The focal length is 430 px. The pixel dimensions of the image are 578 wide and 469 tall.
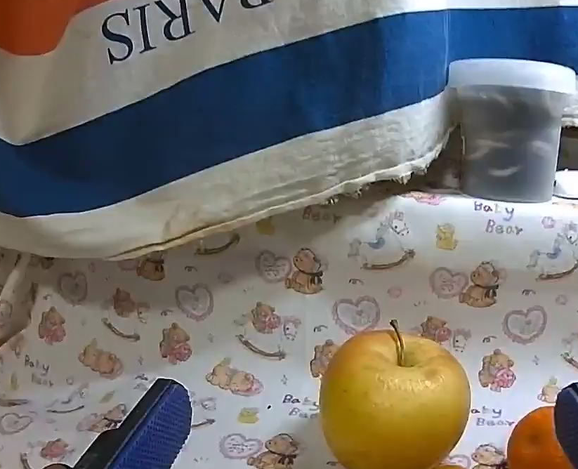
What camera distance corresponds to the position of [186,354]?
1.148 feet

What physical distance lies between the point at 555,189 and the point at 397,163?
149 mm

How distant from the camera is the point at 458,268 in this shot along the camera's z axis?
11.52 inches

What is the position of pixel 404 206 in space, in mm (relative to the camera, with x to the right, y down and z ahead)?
(82, -21, 299)

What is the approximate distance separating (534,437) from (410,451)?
0.229 ft

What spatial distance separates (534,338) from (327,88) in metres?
0.24

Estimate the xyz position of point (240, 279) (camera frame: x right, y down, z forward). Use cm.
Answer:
(-3.8, 3.4, 33.6)

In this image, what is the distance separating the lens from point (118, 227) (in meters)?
0.28

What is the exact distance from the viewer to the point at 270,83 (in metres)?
0.27

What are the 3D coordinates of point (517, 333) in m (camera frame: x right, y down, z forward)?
(0.174, 0.077, 0.293)

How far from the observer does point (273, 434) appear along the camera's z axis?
10.52 inches

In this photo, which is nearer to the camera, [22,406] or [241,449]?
[241,449]

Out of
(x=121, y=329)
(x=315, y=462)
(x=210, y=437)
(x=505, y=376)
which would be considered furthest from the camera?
(x=121, y=329)

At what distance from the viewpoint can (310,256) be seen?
1.054ft

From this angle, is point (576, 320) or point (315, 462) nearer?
point (315, 462)

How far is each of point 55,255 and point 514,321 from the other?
0.35 metres

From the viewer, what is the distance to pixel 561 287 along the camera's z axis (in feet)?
0.91

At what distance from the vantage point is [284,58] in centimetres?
26.7

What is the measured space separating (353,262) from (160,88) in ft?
0.61

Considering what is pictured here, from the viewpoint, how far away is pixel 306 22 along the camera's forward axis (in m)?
0.26

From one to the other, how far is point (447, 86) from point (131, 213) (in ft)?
0.82

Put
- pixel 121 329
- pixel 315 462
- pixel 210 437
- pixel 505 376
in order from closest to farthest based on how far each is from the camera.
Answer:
pixel 315 462, pixel 210 437, pixel 505 376, pixel 121 329

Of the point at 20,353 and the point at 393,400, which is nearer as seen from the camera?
the point at 393,400
